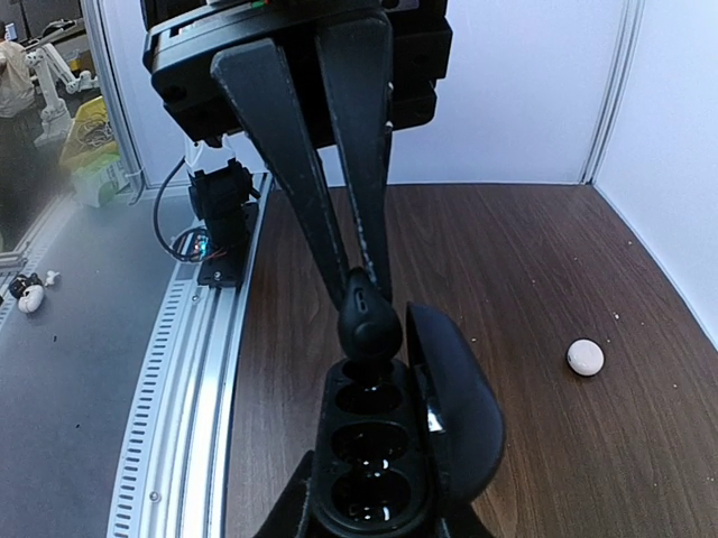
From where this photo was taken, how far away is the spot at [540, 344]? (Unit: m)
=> Roughly 0.445 metres from the viewpoint.
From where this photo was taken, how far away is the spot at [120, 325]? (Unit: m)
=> Roughly 0.456 metres from the viewpoint.
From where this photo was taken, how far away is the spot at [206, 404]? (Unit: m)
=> Roughly 0.382 metres from the viewpoint.
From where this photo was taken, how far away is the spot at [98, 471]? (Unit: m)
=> Roughly 0.306 metres from the viewpoint.
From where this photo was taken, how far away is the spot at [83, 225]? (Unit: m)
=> Roughly 0.629 metres from the viewpoint.
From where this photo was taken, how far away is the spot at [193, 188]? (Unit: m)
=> Roughly 0.469 metres from the viewpoint.
